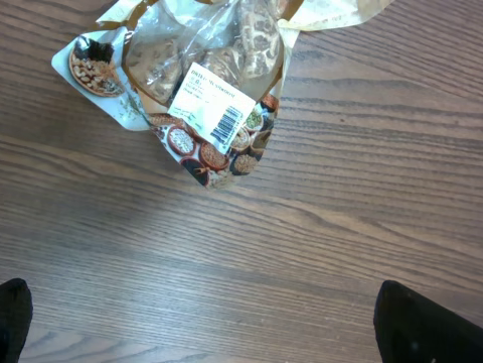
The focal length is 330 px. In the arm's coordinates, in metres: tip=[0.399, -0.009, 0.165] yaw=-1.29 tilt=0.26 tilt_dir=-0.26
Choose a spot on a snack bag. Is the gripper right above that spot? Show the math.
Snack bag: at (178, 65)
Going straight down, the gripper lands at: (168, 173)
Gap right in the image ≈ 0.005 m
Gap up in the image ≈ 0.078 m
Image right, in the arm's axes = (cos(yaw), sin(yaw)) = (cos(-1.29), sin(-1.29)) = (0.277, -0.961)
Image up, in the arm's axes = (-sin(yaw), cos(yaw)) = (0.961, 0.277)
Move = gap right × image right + gap up × image up = 0.005 × (0.277, -0.961) + 0.078 × (0.961, 0.277) = (0.076, 0.017) m
New position = tip + move = (0.399, -0.009) + (0.076, 0.017) = (0.475, 0.008) m
Length of the move = √(0.076² + 0.017²) = 0.078 m
Lined up (within 0.02 m)? 0.078 ≥ 0.02, so no
